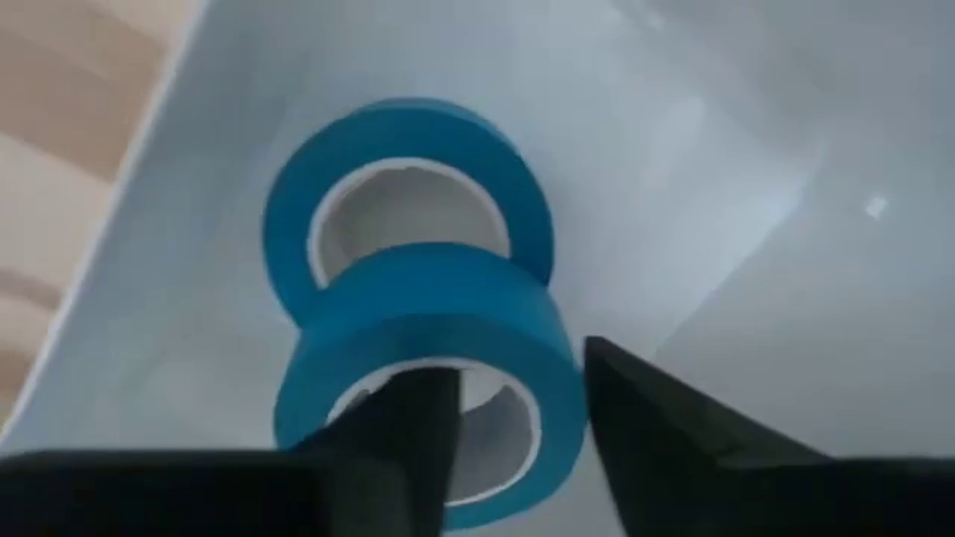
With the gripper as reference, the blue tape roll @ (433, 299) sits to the left.
